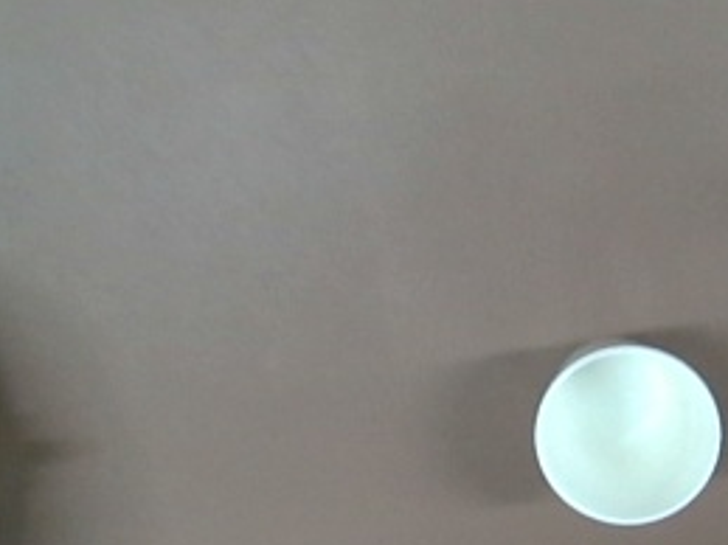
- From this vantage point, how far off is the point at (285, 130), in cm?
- 53.3 cm
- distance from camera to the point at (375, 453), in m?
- 0.544 m
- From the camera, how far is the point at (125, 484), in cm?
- 56.4 cm
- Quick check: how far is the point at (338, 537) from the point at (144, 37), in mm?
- 259 mm
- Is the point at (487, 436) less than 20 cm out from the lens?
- no
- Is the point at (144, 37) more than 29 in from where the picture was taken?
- no
